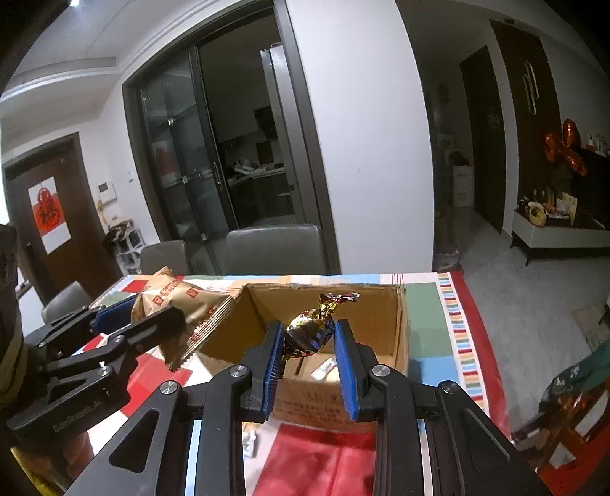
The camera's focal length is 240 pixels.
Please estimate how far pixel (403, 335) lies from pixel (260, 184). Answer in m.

3.58

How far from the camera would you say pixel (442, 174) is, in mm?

2785

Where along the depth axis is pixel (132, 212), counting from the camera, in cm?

178

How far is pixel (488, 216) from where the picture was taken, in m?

2.26

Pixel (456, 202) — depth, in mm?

2818

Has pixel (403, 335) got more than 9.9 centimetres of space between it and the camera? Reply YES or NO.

YES

